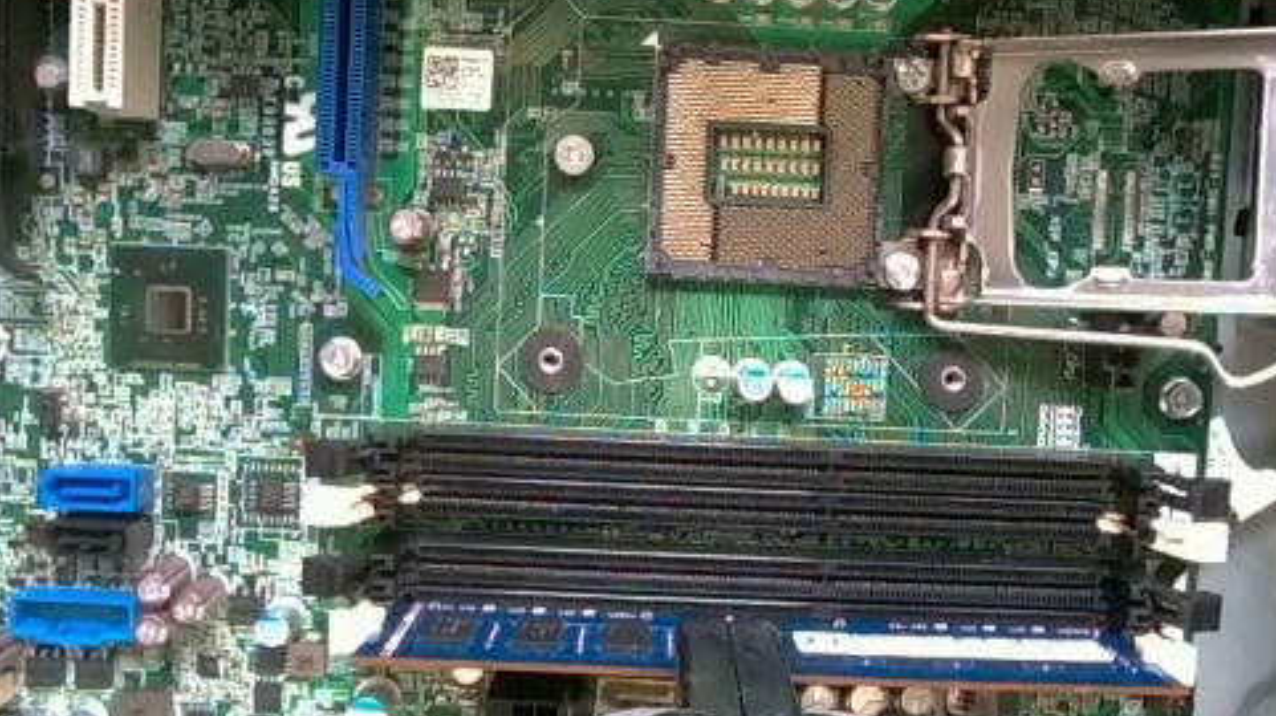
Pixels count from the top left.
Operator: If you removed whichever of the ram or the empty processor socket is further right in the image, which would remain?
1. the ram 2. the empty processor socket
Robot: 1
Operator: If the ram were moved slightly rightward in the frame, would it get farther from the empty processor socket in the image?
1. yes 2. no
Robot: 2
